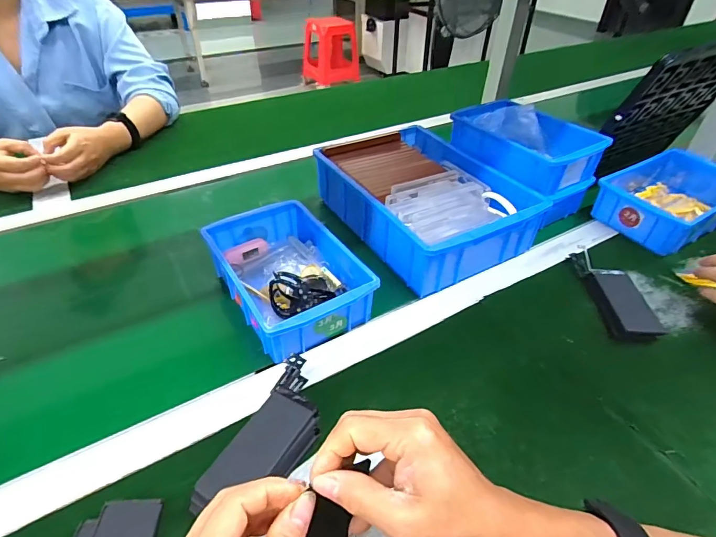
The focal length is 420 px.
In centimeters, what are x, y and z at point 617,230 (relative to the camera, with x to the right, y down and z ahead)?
(39.1, -5.7, 63.6)

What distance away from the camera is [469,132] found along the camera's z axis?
0.631m

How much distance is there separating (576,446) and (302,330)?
0.889 feet

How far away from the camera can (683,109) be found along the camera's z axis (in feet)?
2.306

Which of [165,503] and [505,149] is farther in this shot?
[505,149]

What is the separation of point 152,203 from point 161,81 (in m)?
0.356

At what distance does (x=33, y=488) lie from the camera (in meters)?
0.350

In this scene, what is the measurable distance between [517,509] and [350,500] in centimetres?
9.5

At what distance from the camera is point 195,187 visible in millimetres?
715

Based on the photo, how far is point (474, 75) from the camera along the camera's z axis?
100.2 cm

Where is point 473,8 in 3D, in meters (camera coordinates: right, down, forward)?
(0.380, -0.855, 1.386)

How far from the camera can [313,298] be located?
452 mm

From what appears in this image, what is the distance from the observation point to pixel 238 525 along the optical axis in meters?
0.222

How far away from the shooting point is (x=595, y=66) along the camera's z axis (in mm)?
1356

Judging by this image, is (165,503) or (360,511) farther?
(165,503)

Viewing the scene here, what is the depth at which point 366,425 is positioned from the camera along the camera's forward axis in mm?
244

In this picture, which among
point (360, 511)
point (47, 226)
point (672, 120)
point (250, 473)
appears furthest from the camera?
point (672, 120)

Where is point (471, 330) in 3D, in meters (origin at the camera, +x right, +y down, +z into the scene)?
(0.129, 0.070, 0.478)

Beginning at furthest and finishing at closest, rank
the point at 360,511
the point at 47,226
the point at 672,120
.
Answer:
the point at 672,120 > the point at 47,226 > the point at 360,511

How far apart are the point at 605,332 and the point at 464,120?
0.354 meters

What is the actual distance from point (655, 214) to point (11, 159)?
93.3 cm

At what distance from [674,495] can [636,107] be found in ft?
1.589

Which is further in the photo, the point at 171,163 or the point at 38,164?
the point at 171,163
